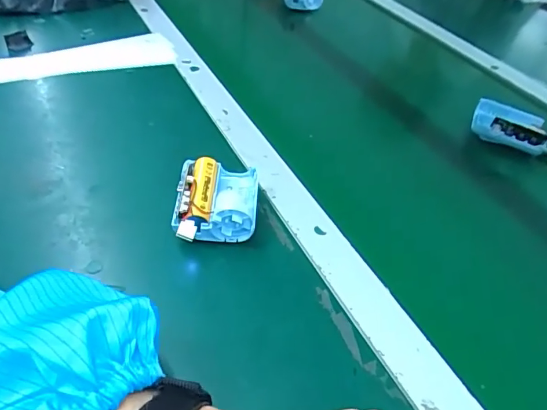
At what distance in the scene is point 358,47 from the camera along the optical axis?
123.7 centimetres

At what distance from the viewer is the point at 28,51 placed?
632mm

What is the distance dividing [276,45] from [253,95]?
27.8 cm

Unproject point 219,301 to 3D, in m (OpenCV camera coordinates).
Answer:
(-0.044, 0.078, 0.367)

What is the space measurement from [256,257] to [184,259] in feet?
0.20

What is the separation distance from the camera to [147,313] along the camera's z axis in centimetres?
24.7

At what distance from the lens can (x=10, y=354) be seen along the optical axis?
0.20 meters

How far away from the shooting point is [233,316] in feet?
1.17

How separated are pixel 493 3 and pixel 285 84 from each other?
546 mm

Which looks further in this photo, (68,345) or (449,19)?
(449,19)

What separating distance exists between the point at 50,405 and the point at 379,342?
0.737ft

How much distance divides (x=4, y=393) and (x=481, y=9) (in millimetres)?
1265

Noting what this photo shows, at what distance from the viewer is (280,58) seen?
1.21 metres

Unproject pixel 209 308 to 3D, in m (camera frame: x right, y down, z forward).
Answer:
(-0.051, 0.082, 0.365)

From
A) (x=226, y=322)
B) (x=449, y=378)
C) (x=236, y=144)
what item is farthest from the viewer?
(x=236, y=144)

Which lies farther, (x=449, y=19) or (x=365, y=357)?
(x=449, y=19)

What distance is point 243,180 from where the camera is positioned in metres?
0.43

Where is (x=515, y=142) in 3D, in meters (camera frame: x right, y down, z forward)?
(0.280, -0.072, 0.535)

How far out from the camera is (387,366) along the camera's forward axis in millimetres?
322

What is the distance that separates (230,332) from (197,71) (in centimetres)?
40.0

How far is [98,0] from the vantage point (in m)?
0.74

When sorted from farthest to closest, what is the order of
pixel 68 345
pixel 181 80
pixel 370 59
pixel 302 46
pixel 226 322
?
pixel 370 59
pixel 302 46
pixel 181 80
pixel 226 322
pixel 68 345

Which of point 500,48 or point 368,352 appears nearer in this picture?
point 368,352
